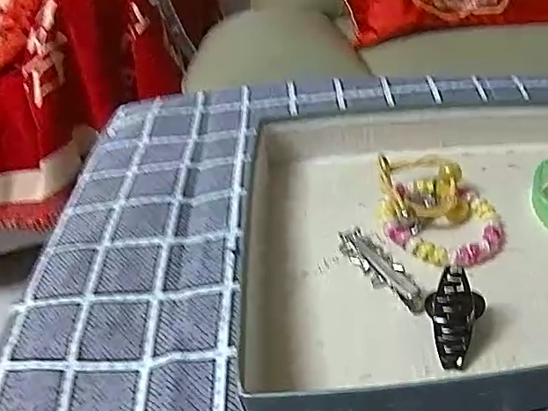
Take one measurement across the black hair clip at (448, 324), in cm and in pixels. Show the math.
Physical size ≈ 3.5 cm
Edge pixels: (438, 353), (467, 276)
Apparent size = √((467 − 438)² + (353 − 276)²) = 82 px
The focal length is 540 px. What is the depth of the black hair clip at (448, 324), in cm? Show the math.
Depth = focal length × physical size / apparent size = 540 × 3.5 / 82 = 23.0 cm
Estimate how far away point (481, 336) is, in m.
0.236
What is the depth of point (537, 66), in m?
0.689
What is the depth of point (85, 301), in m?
0.263
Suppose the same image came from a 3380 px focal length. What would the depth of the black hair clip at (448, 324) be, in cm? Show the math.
Depth = focal length × physical size / apparent size = 3380 × 3.5 / 82 = 144.3 cm
